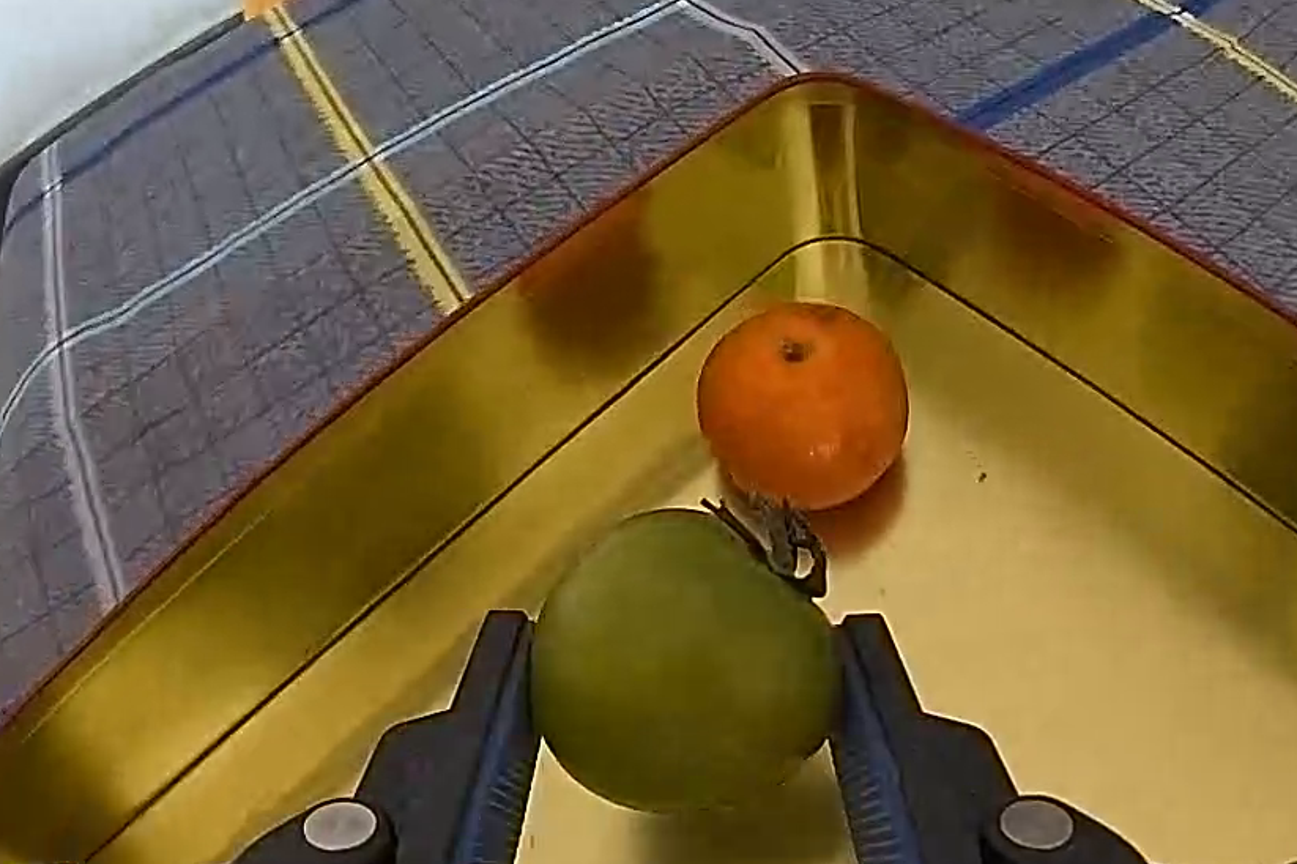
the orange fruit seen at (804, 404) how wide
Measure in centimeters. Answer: 3.8
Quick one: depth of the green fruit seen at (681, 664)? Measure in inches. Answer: 4.0
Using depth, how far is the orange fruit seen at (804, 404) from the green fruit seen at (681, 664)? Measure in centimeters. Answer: 7.0
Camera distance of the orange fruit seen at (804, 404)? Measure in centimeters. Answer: 16.3
